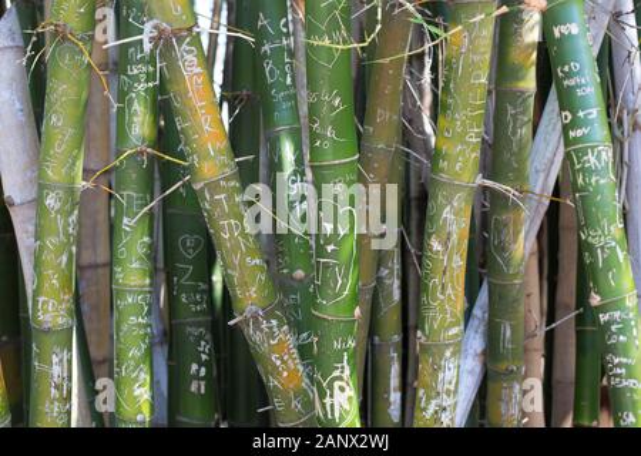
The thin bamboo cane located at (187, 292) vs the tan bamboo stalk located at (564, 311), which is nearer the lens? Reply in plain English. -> In this photo, of the thin bamboo cane located at (187, 292) and the tan bamboo stalk located at (564, 311), the one closer to the camera is the thin bamboo cane.
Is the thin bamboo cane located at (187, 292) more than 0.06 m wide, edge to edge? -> Yep.
